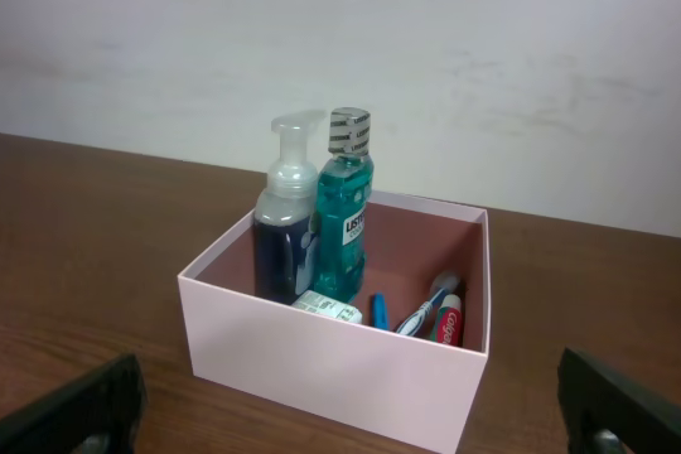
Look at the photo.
- Need the left-right offset of the container near <333, 353> wrt the fingertips.
- Left 5 mm
- remaining end effector advance to the container near <333, 353>?
- 120 mm
